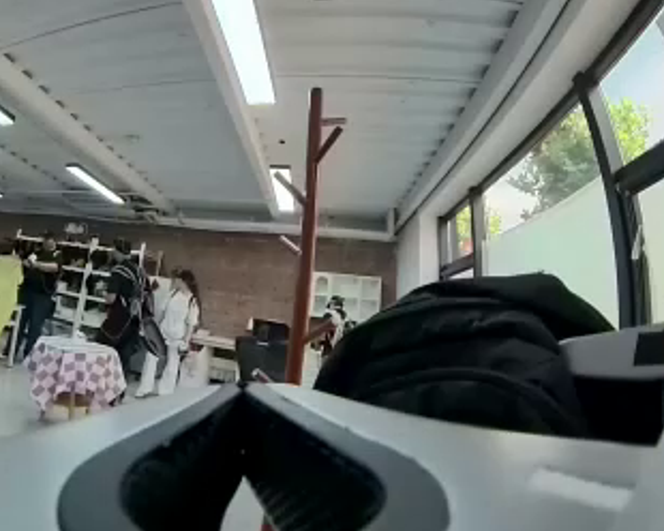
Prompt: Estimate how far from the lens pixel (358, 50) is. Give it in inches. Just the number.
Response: 78.6

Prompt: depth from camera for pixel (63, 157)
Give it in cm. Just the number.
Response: 323.8

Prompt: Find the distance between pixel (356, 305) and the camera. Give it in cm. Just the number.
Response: 503.6

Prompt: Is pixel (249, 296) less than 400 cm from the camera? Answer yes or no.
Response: No

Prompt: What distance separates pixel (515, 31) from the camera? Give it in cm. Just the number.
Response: 170.9

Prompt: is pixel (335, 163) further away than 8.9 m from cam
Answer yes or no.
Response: No

